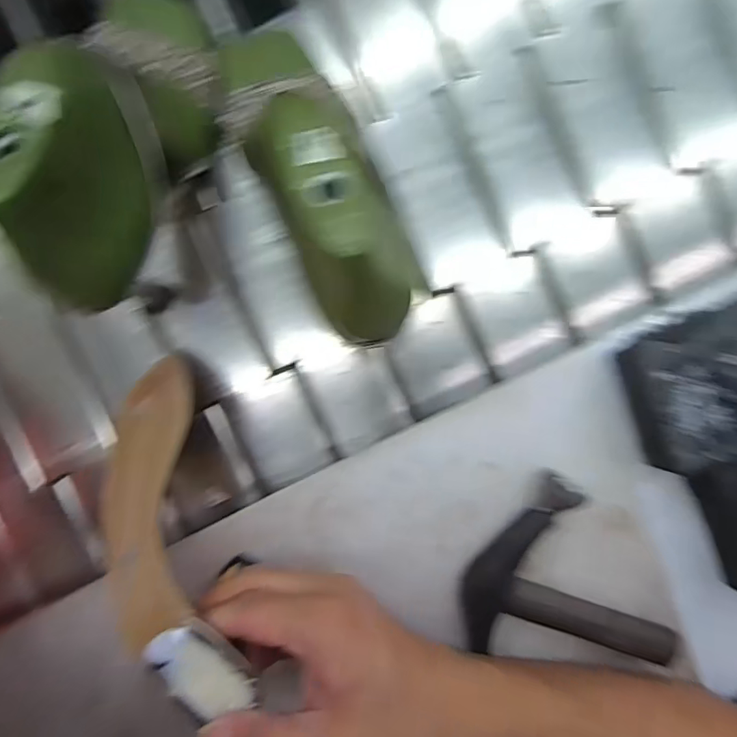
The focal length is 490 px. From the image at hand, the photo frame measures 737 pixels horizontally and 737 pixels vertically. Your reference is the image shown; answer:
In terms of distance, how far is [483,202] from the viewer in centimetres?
35.5

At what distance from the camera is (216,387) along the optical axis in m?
0.36

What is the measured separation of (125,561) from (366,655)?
146 millimetres

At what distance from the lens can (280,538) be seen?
1.020 ft

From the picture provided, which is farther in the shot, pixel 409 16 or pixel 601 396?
pixel 409 16

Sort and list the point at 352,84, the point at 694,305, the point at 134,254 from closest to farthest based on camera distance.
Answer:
1. the point at 134,254
2. the point at 694,305
3. the point at 352,84

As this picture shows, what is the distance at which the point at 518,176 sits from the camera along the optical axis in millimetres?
355

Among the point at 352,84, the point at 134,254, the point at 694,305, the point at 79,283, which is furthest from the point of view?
the point at 352,84

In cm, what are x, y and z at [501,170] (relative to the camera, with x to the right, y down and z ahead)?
(9.4, -14.0, 35.4)

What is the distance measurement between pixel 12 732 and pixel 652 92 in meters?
0.60

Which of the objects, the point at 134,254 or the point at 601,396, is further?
the point at 601,396

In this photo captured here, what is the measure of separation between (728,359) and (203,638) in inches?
12.30

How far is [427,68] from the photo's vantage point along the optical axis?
0.35 m

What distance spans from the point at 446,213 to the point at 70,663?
1.309 ft

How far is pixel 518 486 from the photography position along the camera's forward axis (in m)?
0.31

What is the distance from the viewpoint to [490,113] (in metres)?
0.35

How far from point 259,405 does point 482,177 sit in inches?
9.09

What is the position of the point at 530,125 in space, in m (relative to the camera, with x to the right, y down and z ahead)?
(0.114, -0.170, 0.353)

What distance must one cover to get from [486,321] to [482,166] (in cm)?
10.8

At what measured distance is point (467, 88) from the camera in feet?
1.16

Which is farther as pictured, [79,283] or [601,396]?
[601,396]

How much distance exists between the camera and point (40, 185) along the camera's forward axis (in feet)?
0.67

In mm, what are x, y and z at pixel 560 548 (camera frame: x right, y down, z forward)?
(124, 116, 316)
